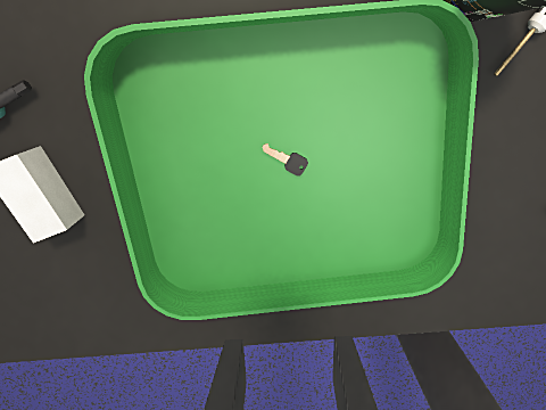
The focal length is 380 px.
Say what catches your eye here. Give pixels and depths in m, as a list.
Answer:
- block [34, 194]: 0.331 m
- key [289, 161]: 0.351 m
- tray [314, 104]: 0.337 m

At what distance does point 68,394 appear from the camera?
131.9 cm

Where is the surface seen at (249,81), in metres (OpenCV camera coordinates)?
(-0.020, -0.108, 0.330)

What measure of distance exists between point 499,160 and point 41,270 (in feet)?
1.553

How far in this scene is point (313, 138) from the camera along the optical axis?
347 millimetres

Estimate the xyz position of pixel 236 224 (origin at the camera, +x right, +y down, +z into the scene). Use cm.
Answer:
(-3.6, 2.0, 37.7)

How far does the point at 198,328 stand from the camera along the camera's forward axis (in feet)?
1.393

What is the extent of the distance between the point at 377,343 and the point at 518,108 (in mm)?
1086

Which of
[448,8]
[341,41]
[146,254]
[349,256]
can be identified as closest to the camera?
[448,8]

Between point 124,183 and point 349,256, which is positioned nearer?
point 124,183

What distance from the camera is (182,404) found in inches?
52.94

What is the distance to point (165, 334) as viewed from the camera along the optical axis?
42.7cm

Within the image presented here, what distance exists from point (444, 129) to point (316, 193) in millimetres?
134

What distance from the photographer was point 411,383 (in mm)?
1327

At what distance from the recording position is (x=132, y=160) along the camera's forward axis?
354 millimetres

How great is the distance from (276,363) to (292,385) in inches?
4.47

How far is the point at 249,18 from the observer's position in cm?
27.4

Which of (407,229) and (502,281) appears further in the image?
(502,281)
